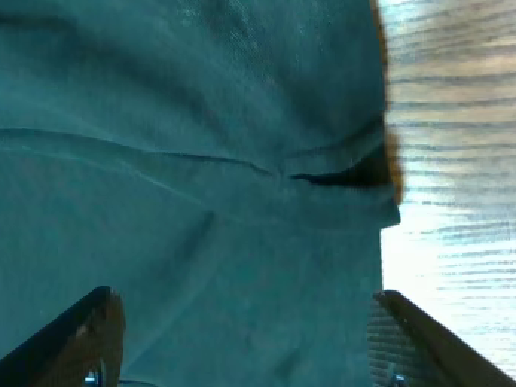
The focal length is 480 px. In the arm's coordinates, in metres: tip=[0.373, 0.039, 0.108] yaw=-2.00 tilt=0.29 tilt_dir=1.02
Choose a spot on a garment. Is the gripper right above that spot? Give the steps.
Garment: pixel (78, 96)
Where the gripper would land: (323, 126)
Error right in the image ≈ -0.108 m
Error up in the image ≈ 0.005 m
Image right, in the arm's axes = (cos(yaw), sin(yaw)) = (cos(-2.00), sin(-2.00)) = (-0.416, -0.909)
Image up, in the arm's axes = (-sin(yaw), cos(yaw)) = (0.909, -0.416)
Move = error right · image right + error up · image up = -0.108 · (-0.416, -0.909) + 0.005 · (0.909, -0.416) = (0.049, 0.096) m
Target = tip + move = (0.373, 0.039) + (0.049, 0.096) = (0.422, 0.135) m
Distance to move = √(0.049² + 0.096²) = 0.108 m
Lined up (within 0.02 m)? 0.108 ≥ 0.02, so no
